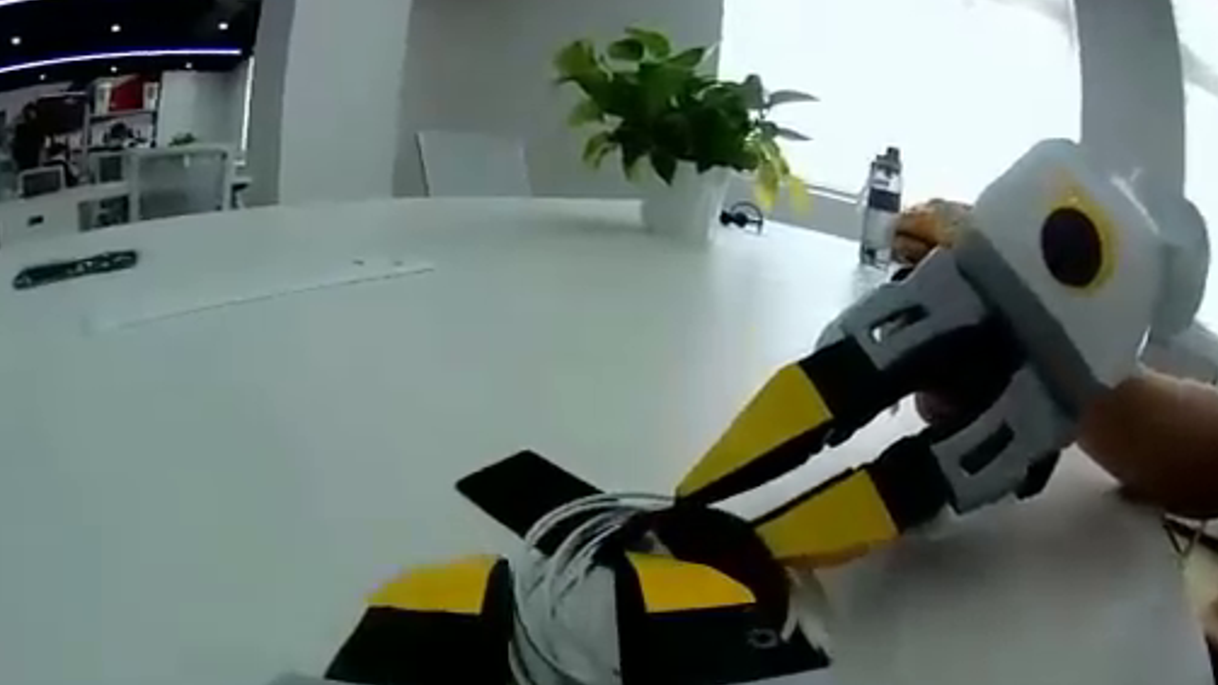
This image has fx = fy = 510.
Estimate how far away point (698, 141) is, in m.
0.720
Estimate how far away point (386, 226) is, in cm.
67.0
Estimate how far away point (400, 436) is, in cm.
18.7
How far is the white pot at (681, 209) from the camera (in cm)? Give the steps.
True span ≈ 13.1 cm
Edges: (641, 189), (719, 208)
Span in pixels = √((719 - 641)² + (208 - 189)²) = 80 px
Depth = focal length × true span / span in pixels = 510 × 13.1 / 80 = 83.5 cm
